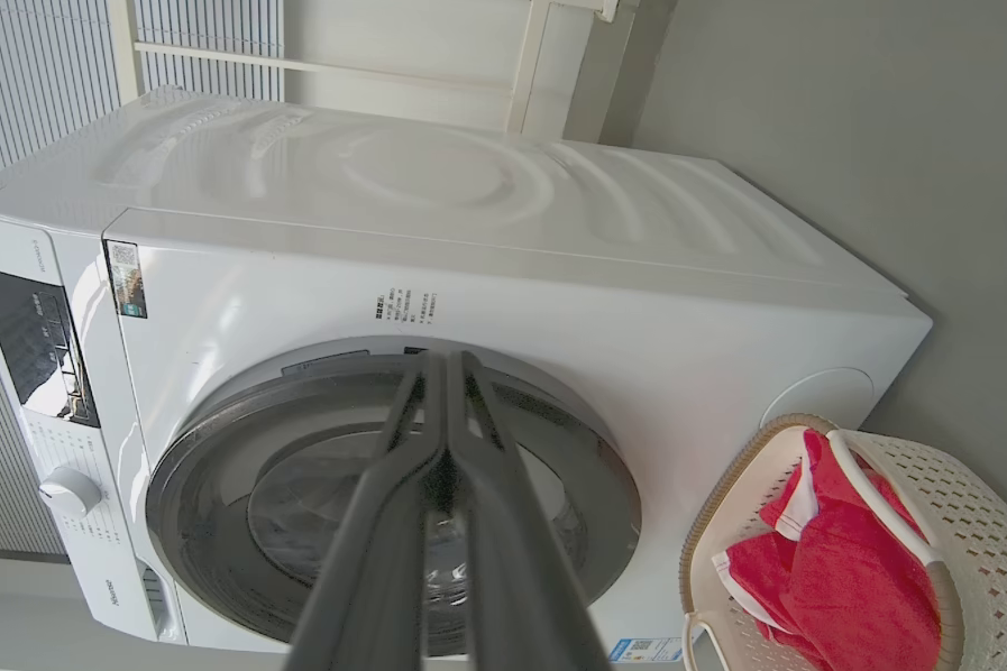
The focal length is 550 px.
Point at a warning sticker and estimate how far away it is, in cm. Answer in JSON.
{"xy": [127, 279], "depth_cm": 44.5}
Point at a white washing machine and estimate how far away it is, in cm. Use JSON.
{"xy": [227, 257], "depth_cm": 43.8}
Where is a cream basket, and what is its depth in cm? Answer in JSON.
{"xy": [999, 582], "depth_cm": 34.8}
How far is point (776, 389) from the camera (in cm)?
48.5
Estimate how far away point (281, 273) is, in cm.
44.3
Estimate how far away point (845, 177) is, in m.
0.66
